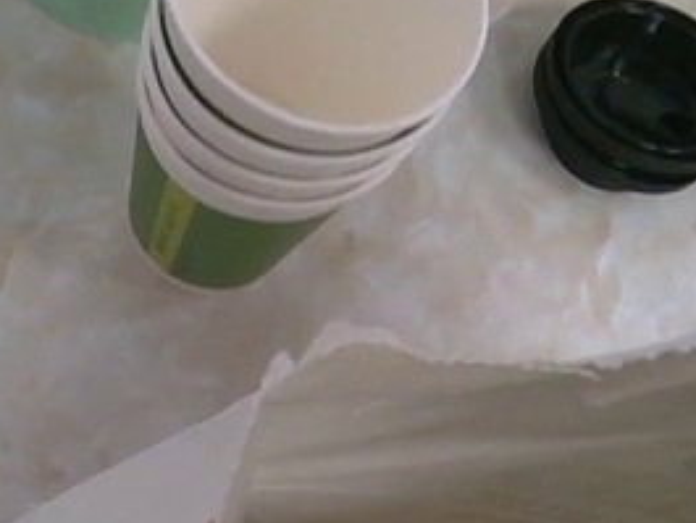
- the spot at (673,17) depth: 19.3 inches
- the spot at (95,172) distance from viewpoint: 16.1 inches
- the spot at (164,59) camera depth: 10.9 inches
